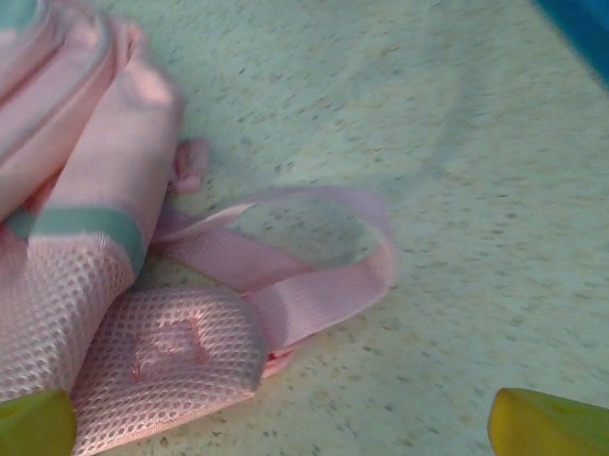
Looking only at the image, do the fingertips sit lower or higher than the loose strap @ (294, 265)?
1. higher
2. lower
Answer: 2
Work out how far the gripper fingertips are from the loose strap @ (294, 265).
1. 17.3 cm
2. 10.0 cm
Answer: 2
